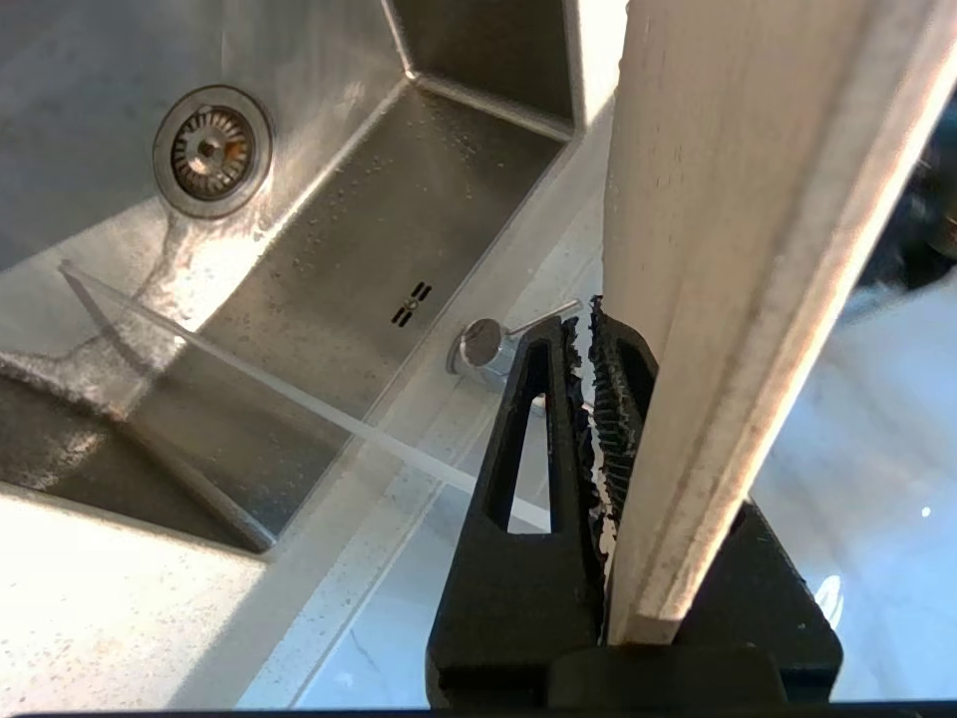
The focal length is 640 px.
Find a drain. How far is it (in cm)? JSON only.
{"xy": [212, 143], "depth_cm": 55.1}
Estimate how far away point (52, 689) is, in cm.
36.5
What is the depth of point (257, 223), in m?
0.624
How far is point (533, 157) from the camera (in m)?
0.666
